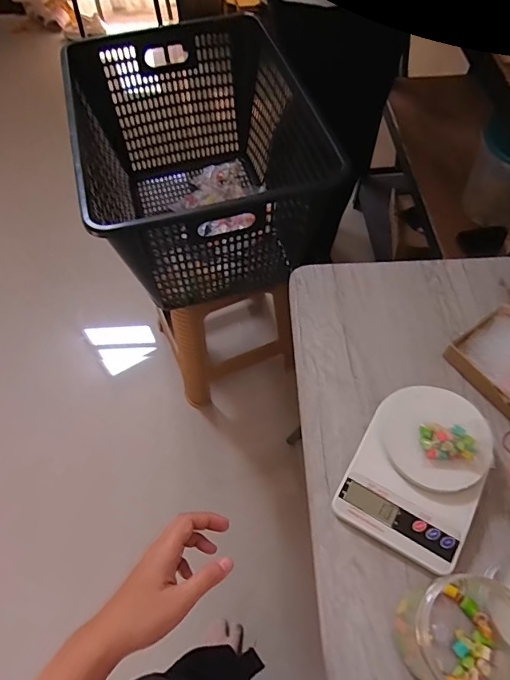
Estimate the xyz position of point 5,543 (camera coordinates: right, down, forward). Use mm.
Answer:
(-847, 689, 1546)

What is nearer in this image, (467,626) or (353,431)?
(467,626)

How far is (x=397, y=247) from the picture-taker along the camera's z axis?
149.5cm

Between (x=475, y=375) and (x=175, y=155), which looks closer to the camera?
(x=475, y=375)

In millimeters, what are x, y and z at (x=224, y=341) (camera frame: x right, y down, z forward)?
(-114, 5, 1734)

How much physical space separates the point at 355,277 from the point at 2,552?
155.2 centimetres

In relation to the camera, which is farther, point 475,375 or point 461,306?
point 461,306

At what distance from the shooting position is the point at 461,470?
0.47 m

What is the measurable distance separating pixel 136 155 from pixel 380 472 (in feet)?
3.39

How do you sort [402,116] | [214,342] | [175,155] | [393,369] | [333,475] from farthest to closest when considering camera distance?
[214,342] → [402,116] → [175,155] → [393,369] → [333,475]

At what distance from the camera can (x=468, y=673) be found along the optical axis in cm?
40.5

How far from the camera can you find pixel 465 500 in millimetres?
468

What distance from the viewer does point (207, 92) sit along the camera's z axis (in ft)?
3.64

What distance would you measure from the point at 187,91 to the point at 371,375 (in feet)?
2.89

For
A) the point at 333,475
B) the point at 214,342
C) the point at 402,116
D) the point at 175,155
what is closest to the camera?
the point at 333,475

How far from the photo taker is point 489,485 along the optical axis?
1.621 feet

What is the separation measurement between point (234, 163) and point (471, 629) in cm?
111.7

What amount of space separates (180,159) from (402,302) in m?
0.82

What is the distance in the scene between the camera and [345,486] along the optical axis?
19.21 inches

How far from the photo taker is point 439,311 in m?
0.62

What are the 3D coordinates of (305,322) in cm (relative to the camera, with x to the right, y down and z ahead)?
(6.8, -2.4, 62.0)

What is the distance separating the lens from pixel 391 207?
64.02 inches
